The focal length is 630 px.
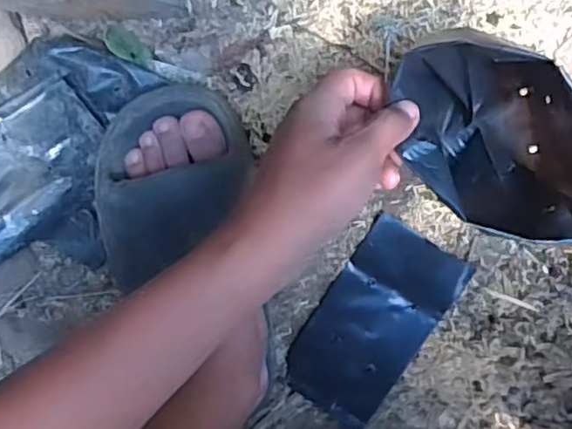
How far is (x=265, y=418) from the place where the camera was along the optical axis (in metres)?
0.557

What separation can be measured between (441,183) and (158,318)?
169 millimetres

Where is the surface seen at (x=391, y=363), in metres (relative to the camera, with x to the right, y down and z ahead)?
(0.090, 0.128, 0.539)

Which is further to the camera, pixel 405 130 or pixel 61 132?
pixel 61 132

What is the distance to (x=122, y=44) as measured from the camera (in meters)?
0.478

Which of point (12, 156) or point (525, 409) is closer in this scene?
point (12, 156)

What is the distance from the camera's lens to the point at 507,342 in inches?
20.59

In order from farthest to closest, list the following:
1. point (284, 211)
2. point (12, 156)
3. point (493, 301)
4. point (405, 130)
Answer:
point (493, 301), point (12, 156), point (405, 130), point (284, 211)

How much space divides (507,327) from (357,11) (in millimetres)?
284

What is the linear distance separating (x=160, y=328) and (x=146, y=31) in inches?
11.77

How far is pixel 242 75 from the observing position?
466mm

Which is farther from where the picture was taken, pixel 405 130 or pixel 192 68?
pixel 192 68

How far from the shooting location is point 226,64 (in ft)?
1.549

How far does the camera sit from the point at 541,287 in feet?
1.660

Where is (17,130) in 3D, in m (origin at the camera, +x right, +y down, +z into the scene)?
(-0.191, -0.060, 0.460)

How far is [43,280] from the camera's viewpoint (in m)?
0.532

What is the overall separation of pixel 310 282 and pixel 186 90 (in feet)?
0.623

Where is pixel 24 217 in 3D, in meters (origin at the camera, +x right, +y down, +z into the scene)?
(-0.199, 0.002, 0.493)

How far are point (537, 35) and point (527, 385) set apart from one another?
29.0cm

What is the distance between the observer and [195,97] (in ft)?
1.490

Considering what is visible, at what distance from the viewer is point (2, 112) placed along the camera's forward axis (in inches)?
17.99

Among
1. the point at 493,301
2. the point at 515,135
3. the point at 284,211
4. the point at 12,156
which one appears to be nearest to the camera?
the point at 284,211

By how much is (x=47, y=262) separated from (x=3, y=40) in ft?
0.582
